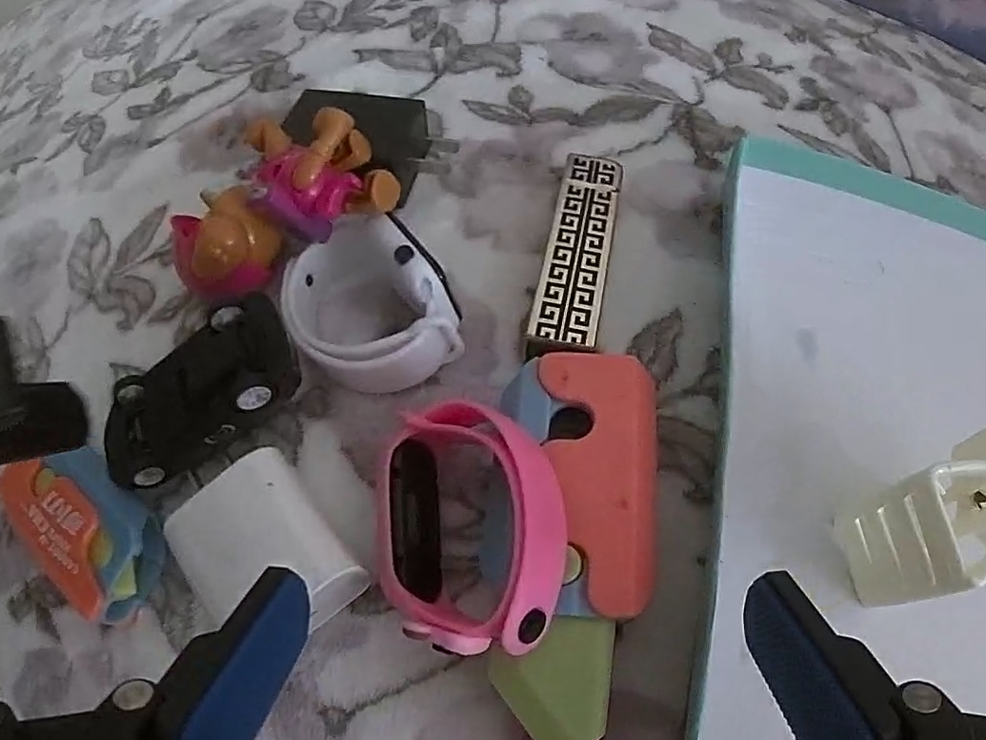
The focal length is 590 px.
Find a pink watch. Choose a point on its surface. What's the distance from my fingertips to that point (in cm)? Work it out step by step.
Where the fingertips would meet: pixel (525, 569), depth ≈ 12.9 cm
Pink watch: pixel (407, 483), depth ≈ 15.0 cm
Forward = object depth − fingertip depth = 15.0 − 12.9 = 2.1 cm
Right of the fingertips ≈ -3.1 cm
Down from the fingertips ≈ -1.7 cm
Distance = √(forward² + right² + down²) = √(2.1² + (-3.1)² + (-1.7)²) = 4.1 cm
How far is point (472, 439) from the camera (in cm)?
14.0
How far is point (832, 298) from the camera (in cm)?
18.5
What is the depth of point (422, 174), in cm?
21.1
